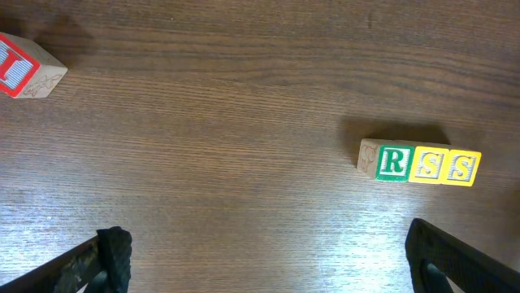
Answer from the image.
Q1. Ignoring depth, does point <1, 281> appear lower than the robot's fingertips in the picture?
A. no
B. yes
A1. B. yes

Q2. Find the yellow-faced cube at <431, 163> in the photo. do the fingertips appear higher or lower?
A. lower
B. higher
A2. A. lower

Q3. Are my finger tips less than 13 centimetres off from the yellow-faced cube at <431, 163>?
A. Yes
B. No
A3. B. No

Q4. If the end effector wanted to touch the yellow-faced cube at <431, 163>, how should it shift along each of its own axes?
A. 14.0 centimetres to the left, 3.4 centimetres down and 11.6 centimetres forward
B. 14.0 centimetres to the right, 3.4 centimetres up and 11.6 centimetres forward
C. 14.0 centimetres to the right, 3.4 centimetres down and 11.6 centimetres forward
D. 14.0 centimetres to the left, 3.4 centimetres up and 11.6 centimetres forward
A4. C. 14.0 centimetres to the right, 3.4 centimetres down and 11.6 centimetres forward

